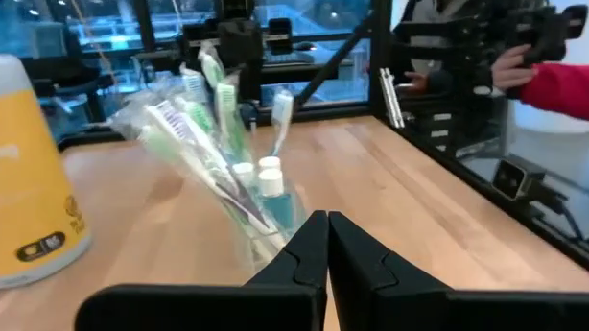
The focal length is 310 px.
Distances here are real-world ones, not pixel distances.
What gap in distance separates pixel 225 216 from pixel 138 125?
0.691ft

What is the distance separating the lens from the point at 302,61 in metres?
1.164

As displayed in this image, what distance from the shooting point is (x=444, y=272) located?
304 millimetres

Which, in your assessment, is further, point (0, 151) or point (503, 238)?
point (503, 238)

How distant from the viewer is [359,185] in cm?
46.7

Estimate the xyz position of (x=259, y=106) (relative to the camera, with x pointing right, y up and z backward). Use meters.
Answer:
(-0.093, 0.155, -0.826)

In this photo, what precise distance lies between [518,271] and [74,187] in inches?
24.75

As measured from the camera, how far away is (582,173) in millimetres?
2018

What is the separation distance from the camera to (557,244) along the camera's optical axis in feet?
1.107

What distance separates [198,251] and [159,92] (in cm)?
19.2

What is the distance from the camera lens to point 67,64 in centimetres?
185.6

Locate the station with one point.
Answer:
[227, 157]

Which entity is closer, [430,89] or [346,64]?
[346,64]

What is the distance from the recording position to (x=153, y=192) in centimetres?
48.3

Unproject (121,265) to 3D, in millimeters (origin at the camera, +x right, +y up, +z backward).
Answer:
(-190, -110, -338)

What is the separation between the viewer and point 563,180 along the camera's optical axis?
193.9cm

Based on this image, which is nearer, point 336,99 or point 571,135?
point 336,99

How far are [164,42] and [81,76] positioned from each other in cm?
109.8
